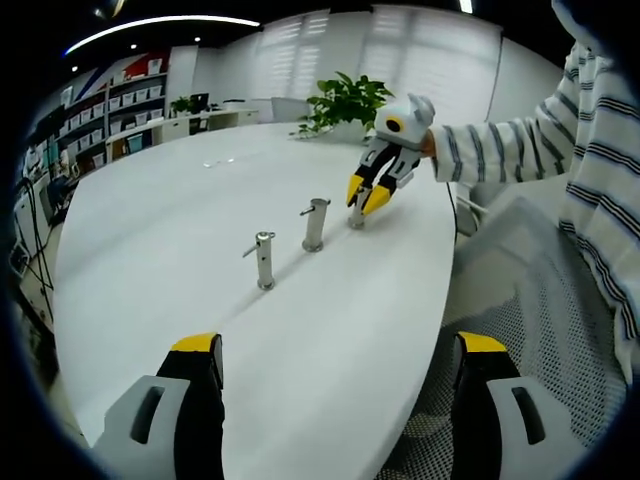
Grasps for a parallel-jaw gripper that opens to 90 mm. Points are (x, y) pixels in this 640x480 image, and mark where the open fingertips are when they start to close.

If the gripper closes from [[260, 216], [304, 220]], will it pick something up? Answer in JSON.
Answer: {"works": false, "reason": "finger_hits_object"}

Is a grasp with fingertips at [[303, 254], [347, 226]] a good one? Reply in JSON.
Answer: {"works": false, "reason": "misses"}

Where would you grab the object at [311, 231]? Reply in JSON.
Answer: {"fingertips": [[281, 235], [339, 217]]}

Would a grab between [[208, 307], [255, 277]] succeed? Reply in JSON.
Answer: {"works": false, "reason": "finger_hits_object"}

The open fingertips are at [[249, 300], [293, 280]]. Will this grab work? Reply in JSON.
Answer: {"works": false, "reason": "misses"}

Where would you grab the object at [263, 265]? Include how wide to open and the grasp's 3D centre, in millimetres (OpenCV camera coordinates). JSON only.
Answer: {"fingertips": [[242, 248], [276, 284]], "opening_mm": 59, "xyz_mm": [-70, 19, 185]}

